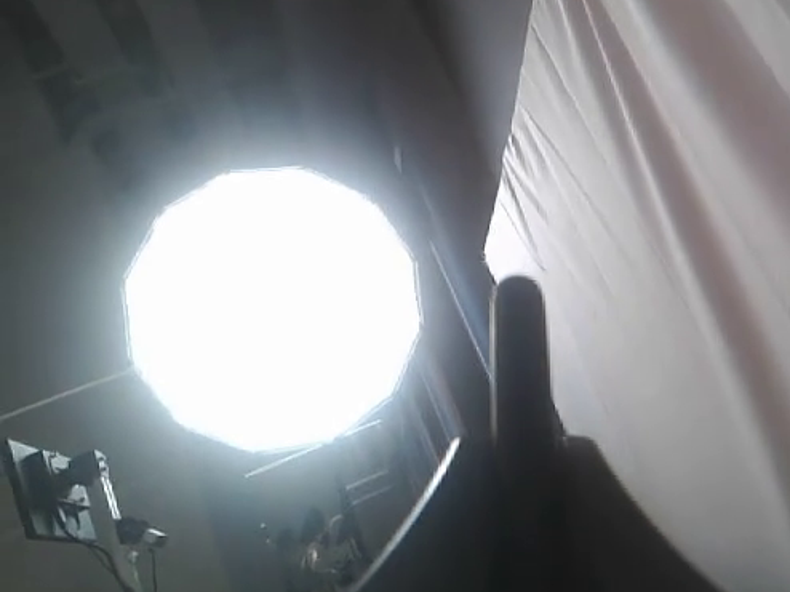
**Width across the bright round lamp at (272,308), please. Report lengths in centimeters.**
86.6 centimeters

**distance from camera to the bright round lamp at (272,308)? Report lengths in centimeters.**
253.4 centimeters

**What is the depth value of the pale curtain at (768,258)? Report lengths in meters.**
0.833 meters

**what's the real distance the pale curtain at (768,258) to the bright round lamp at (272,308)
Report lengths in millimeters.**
1994 millimeters

